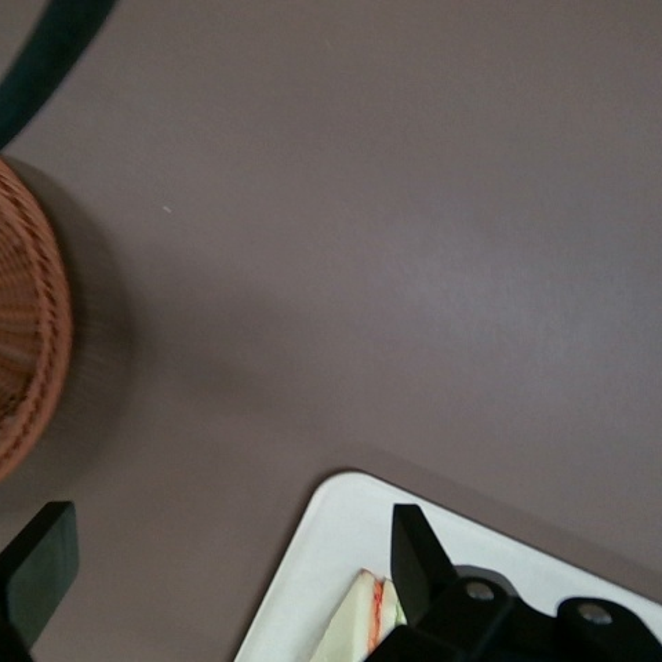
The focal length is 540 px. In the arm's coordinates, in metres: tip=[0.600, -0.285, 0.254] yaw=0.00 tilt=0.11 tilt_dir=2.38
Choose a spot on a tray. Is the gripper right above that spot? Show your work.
Tray: at (316, 581)
Where the gripper would land: (286, 376)
Offset right in the image ≈ 0.023 m
Offset up in the image ≈ -0.164 m
Image right, in the arm's axes = (cos(yaw), sin(yaw)) = (cos(0.00), sin(0.00)) = (1.000, 0.000)
Image up, in the arm's axes = (-sin(yaw), cos(yaw)) = (0.000, 1.000)
Move = offset right × image right + offset up × image up = 0.023 × (1.000, 0.000) + (-0.164) × (0.000, 1.000) = (0.023, -0.164) m
New position = tip + move = (0.600, -0.285) + (0.023, -0.164) = (0.623, -0.449) m
Distance to move = √(0.023² + (-0.164)²) = 0.166 m
Lined up (within 0.02 m)? 0.166 ≥ 0.02, so no
